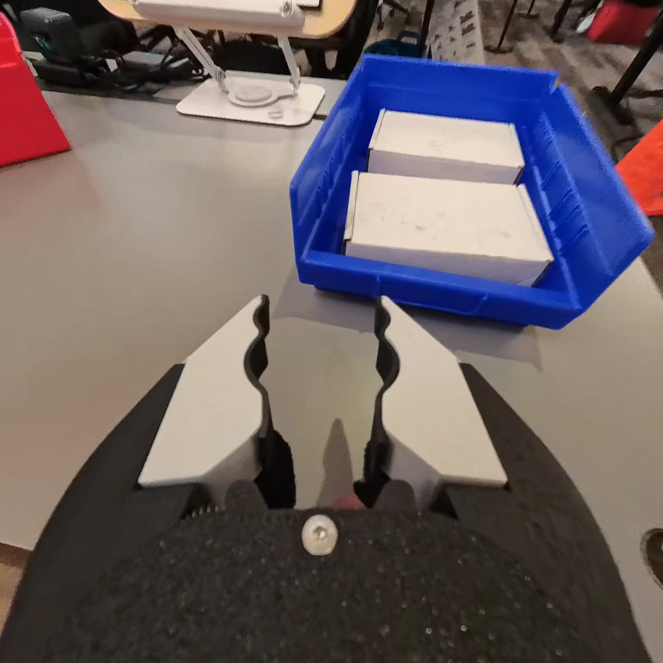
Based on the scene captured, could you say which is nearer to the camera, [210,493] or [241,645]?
[241,645]

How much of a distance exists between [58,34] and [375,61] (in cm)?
54.6

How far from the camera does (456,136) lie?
33.2 centimetres

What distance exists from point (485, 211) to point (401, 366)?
22.9 cm

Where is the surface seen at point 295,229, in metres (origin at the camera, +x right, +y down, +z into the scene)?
(-0.025, -0.071, 0.209)

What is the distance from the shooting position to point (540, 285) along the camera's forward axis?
251 mm

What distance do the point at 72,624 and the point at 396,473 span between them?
0.197ft

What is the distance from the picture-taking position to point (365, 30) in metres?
1.560

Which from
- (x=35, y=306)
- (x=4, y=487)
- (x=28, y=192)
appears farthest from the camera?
(x=28, y=192)

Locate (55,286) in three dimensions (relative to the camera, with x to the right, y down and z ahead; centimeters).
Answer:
(-25.6, -4.2, 27.1)

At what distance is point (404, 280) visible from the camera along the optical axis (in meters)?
0.219

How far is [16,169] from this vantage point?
1.229ft

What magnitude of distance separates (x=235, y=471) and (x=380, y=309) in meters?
0.082

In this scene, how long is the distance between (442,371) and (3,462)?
0.896 feet

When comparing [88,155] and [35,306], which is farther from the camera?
[88,155]

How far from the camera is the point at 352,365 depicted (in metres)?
0.236

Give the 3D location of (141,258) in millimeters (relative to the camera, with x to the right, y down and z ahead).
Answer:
(-190, -72, 293)

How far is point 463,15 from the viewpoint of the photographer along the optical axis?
1.669 metres

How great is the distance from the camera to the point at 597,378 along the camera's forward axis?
0.235m

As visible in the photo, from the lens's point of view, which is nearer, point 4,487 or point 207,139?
point 4,487

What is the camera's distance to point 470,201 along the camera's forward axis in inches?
10.42

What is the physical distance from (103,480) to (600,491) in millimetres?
260

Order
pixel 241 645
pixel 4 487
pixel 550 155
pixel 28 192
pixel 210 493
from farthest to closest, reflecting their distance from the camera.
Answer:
1. pixel 28 192
2. pixel 550 155
3. pixel 4 487
4. pixel 210 493
5. pixel 241 645
